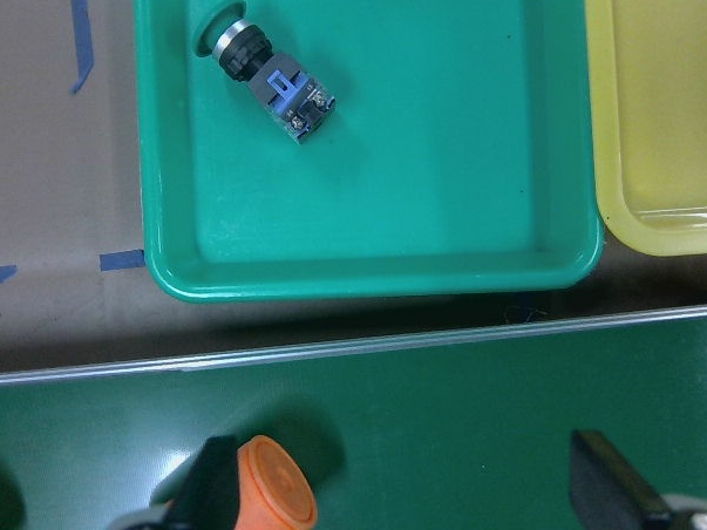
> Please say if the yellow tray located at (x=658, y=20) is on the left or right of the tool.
right
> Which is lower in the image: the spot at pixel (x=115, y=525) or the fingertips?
the spot at pixel (x=115, y=525)
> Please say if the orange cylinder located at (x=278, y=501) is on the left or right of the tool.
left
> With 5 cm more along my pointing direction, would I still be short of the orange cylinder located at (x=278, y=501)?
yes
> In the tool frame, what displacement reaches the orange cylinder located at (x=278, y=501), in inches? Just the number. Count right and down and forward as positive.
-1.8, 2.3, 2.6
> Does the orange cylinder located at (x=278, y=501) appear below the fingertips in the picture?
yes
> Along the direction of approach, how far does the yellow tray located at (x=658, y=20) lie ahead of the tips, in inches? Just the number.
6.9
